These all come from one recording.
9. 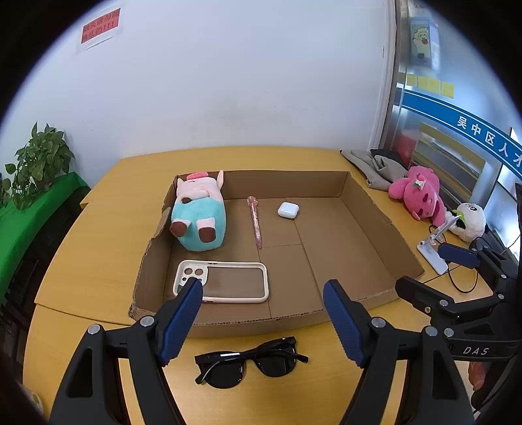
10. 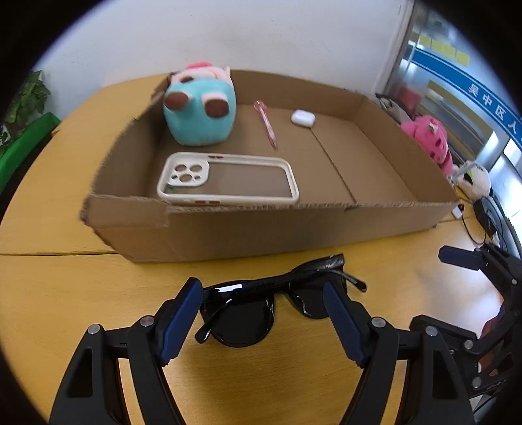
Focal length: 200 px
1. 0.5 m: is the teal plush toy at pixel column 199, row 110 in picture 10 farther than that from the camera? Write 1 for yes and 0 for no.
0
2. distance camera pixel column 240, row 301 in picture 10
0.152 m.
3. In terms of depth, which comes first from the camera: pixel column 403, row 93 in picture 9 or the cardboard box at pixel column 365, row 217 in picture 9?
The cardboard box at pixel column 365, row 217 in picture 9.
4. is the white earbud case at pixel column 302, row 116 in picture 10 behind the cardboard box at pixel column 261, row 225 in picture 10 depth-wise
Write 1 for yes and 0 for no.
1
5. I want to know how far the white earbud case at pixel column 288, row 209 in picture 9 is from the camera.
0.453 m.
